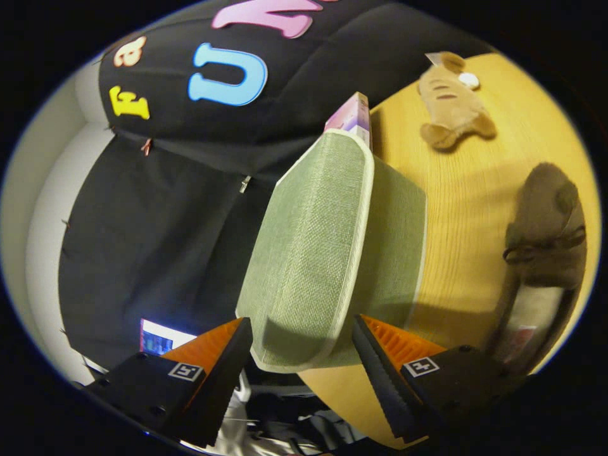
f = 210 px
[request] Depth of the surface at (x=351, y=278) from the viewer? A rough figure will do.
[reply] 16 cm
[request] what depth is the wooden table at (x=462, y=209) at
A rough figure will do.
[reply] 21 cm
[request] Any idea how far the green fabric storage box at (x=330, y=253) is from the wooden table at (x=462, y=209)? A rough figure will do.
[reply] 20 cm
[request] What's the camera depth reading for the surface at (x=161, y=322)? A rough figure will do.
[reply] 81 cm
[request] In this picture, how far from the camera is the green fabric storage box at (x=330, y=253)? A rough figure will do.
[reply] 16 cm
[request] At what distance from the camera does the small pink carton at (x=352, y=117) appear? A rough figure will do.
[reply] 38 cm
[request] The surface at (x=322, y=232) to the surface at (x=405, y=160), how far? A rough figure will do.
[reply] 30 cm
